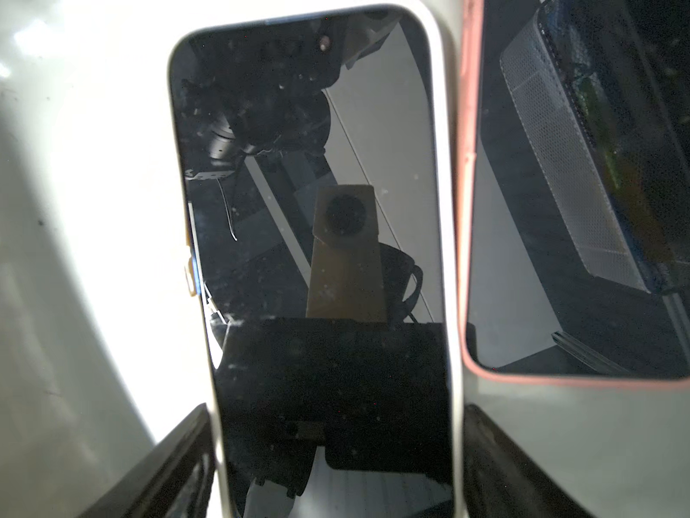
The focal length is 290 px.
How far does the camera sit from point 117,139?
0.291ft

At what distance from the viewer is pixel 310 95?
0.273 feet

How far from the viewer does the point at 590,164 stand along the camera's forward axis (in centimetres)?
7.7

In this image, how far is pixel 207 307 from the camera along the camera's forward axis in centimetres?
9.1

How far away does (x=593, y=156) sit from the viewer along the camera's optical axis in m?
0.076

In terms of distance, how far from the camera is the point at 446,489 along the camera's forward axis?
0.293 feet

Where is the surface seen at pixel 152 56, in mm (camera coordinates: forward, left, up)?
(86, 58, 57)

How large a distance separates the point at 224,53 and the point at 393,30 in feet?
0.162

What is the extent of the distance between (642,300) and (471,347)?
0.152ft

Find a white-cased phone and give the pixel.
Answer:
(311,225)

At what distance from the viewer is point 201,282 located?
0.090 m

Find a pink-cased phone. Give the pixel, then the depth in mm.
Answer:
(602, 201), 78 mm

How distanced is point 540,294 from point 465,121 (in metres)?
0.050

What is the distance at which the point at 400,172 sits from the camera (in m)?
0.084

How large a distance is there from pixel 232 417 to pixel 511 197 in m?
0.102

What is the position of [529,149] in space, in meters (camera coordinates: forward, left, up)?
(0.078, -0.050, 0.027)
